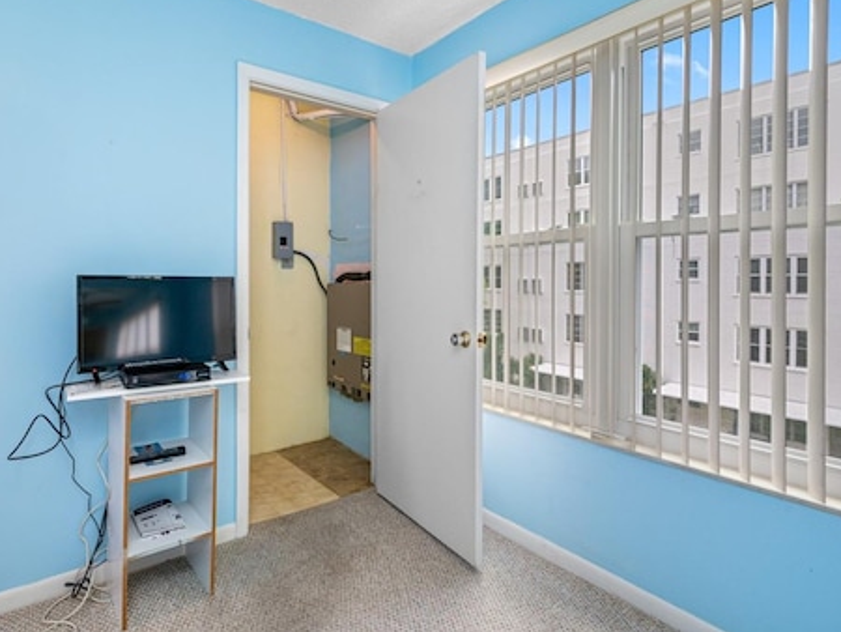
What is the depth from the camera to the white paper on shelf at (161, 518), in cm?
182.1
